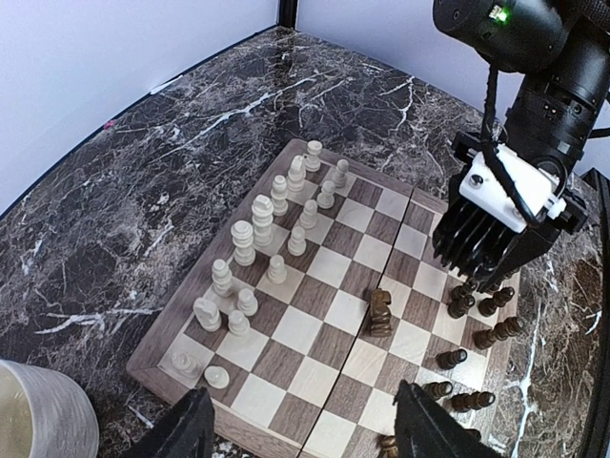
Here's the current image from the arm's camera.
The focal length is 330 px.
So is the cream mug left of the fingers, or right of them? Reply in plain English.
With respect to the fingers, the cream mug is located on the left.
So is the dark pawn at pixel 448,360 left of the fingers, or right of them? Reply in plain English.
With respect to the fingers, the dark pawn at pixel 448,360 is located on the right.
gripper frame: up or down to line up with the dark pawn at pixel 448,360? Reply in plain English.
In the gripper frame, the vertical direction toward the dark pawn at pixel 448,360 is down.
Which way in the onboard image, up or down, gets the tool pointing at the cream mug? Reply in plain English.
To point right at the cream mug, the image-frame shift for the gripper is down.
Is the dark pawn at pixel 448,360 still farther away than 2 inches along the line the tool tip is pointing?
Yep.
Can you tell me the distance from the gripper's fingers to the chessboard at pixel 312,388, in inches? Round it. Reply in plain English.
The straight-line distance between the gripper tips and the chessboard is 5 inches.
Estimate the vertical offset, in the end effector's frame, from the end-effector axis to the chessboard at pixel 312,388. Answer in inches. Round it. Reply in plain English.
The gripper's vertical error to the chessboard at pixel 312,388, expressed in its own frame, is 4 inches down.
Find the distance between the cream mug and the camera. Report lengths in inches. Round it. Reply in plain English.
The cream mug sits 6 inches from the camera.
